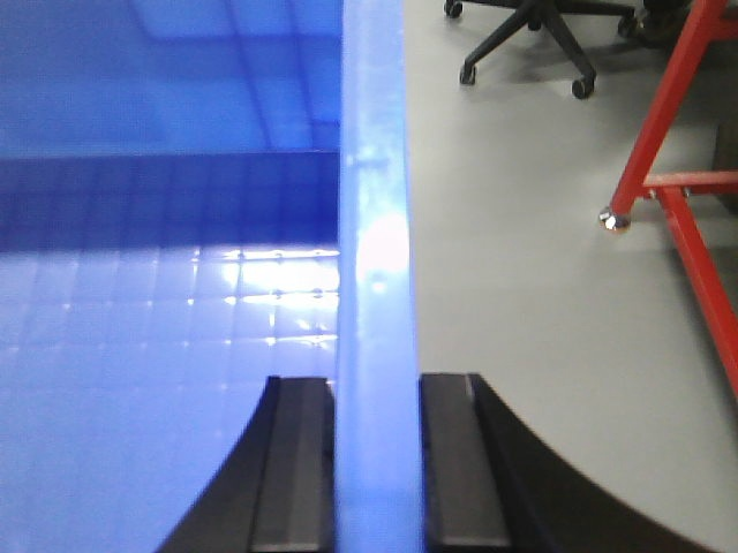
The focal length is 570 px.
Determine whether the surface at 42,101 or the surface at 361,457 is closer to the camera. surface at 361,457
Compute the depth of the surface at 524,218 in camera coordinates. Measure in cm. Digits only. 157.3
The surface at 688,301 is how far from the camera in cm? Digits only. 141.4
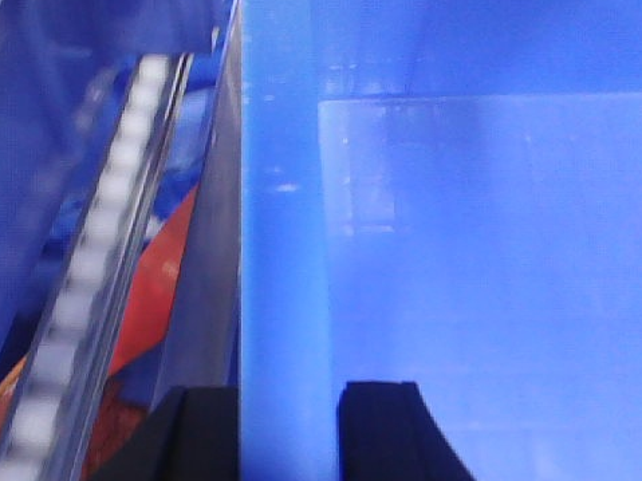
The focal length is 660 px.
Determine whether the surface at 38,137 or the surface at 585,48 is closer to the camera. surface at 585,48
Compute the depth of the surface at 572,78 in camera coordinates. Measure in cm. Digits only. 32.7
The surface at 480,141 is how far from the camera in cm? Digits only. 32.3
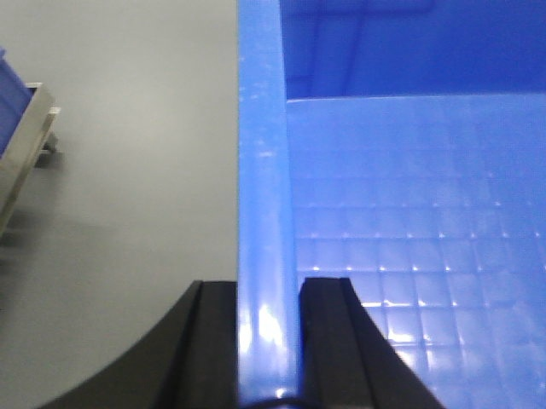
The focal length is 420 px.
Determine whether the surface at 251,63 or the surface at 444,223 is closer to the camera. surface at 251,63
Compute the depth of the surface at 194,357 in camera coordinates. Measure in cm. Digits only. 9.0
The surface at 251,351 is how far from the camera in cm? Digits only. 9.6
